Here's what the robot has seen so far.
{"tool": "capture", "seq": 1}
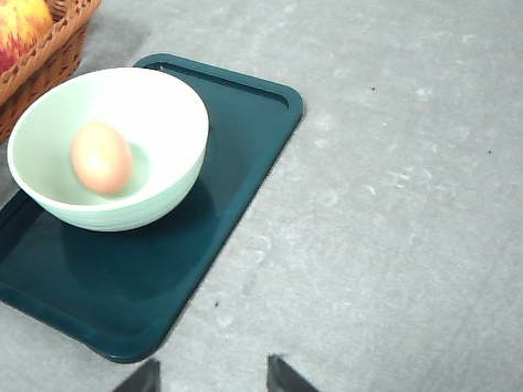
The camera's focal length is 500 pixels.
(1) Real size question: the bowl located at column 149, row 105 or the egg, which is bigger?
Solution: The bowl.
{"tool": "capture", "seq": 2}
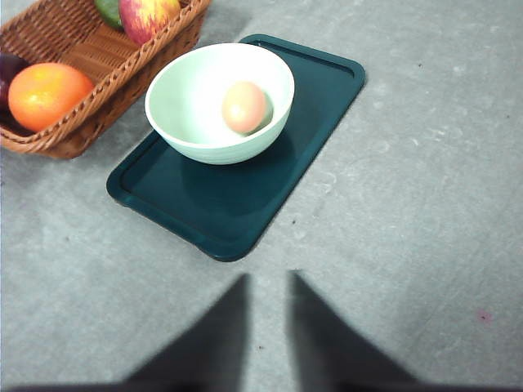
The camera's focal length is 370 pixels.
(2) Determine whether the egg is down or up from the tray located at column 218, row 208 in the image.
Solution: Up.
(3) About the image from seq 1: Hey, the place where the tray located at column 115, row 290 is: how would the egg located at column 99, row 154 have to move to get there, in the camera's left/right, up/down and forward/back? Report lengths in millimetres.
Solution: 15mm to the right, 95mm down and 20mm back.
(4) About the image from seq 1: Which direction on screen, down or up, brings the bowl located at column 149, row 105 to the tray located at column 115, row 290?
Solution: Down.
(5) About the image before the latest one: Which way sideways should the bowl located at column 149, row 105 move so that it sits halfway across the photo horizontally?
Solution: Right.
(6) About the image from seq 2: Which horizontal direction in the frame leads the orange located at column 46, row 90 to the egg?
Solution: Right.
